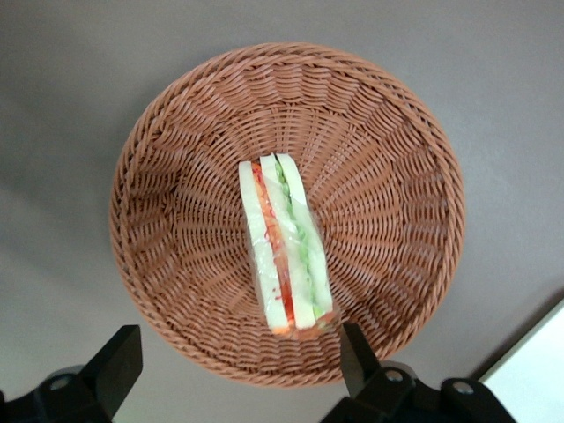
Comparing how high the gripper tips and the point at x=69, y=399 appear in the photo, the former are higher.
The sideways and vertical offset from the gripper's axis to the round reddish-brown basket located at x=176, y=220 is 89 millimeters to the left and 21 millimeters up.
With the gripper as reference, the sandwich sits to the right.
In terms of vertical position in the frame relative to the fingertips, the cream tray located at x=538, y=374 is further down.
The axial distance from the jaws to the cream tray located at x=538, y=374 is 181 millimeters.
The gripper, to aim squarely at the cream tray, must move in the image down.
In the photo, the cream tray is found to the right of the gripper.
